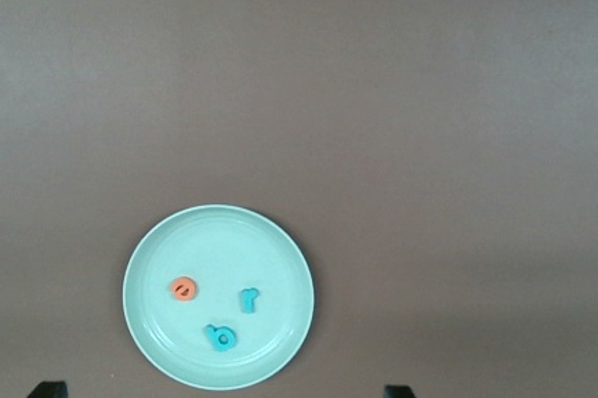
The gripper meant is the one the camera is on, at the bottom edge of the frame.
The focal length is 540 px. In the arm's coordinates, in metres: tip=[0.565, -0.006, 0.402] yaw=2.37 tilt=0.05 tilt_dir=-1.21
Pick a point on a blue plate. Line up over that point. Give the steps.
Blue plate: pixel (227, 337)
Going straight down, the gripper lands at: (269, 226)
Offset right in the image ≈ -0.047 m
Offset up in the image ≈ -0.122 m
Image right, in the arm's axes = (cos(yaw), sin(yaw)) = (cos(2.37), sin(2.37)) = (-0.717, 0.697)
Image up, in the arm's axes = (-sin(yaw), cos(yaw)) = (-0.697, -0.717)
Move = offset right * image right + offset up * image up = -0.047 * (-0.717, 0.697) + (-0.122) * (-0.697, -0.717) = (0.119, 0.055) m
New position = tip + move = (0.565, -0.006) + (0.119, 0.055) = (0.684, 0.049) m
Length of the move = sqrt(0.119^2 + 0.055^2) = 0.131 m
Lined up to begin with (within 0.02 m)? 0.131 >= 0.02, so no
